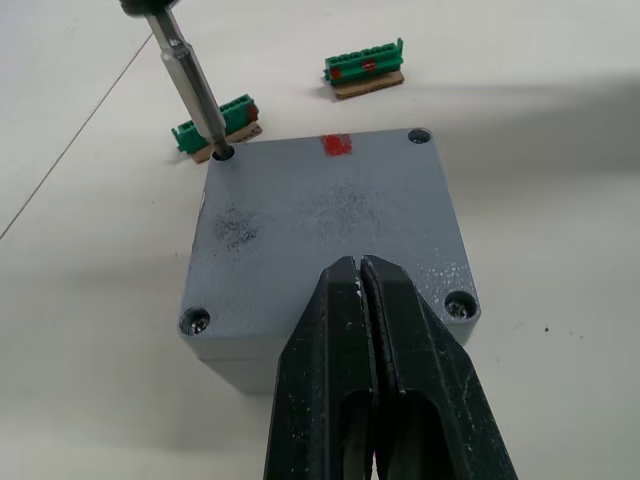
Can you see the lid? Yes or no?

Yes

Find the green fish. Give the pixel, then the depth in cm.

The camera can't see the green fish from here.

